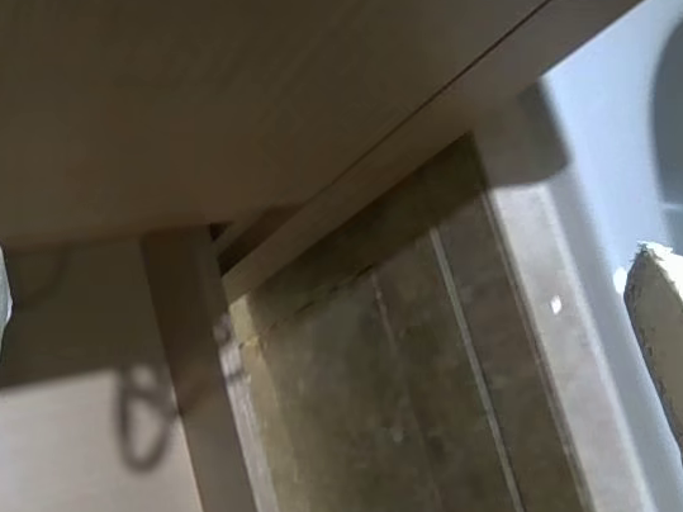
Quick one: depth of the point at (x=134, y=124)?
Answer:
374mm
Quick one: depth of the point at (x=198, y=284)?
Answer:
672mm
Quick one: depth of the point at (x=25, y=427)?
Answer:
661mm
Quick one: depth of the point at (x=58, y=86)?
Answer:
318mm
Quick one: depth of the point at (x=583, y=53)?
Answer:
574mm
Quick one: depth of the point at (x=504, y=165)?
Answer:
545mm
